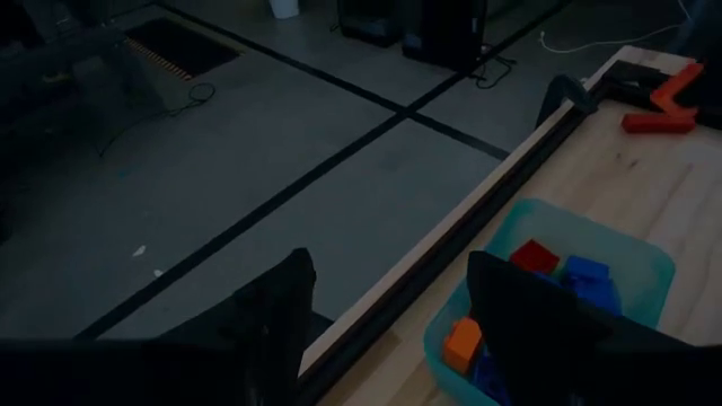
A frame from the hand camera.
The distance from the camera to the surface at column 238, row 88 is 2.45m.
Seen from the camera, the surface at column 32, row 59 lies at a depth of 1.99m.
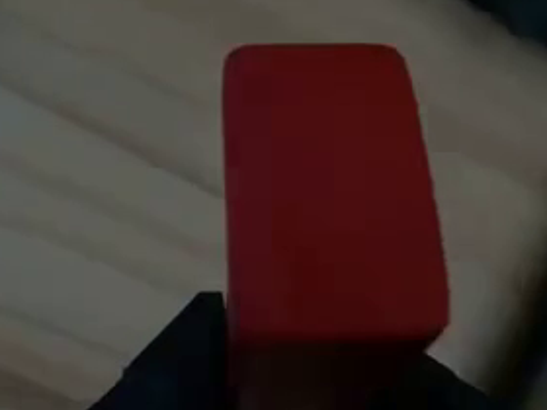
The distance from the camera to the surface at column 462, row 75 is 0.31m.
Seen from the camera, the surface at column 94, row 248 lies at a depth of 0.28m.
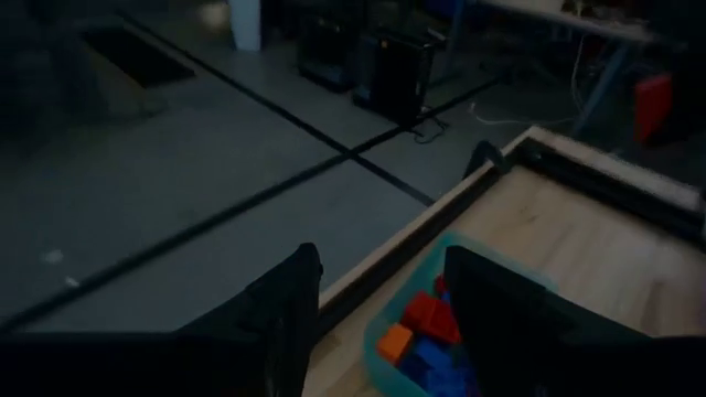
The distance from the camera to the surface at column 349, row 344 is 0.36m.
Seen from the camera, the surface at column 363, row 207 lies at a depth of 1.82m.
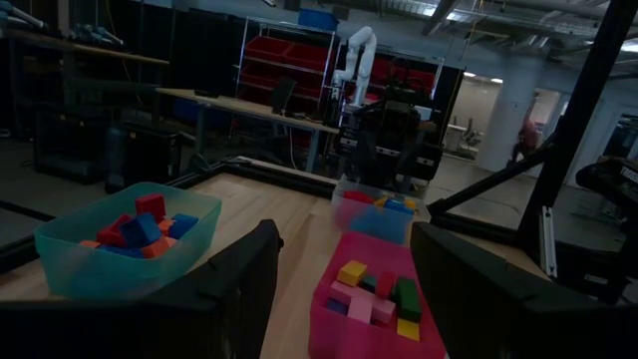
The distance from the camera to the surface at column 539, row 256 is 0.66m.
Seen from the camera, the surface at column 576, row 62 lies at a depth of 4.11m.
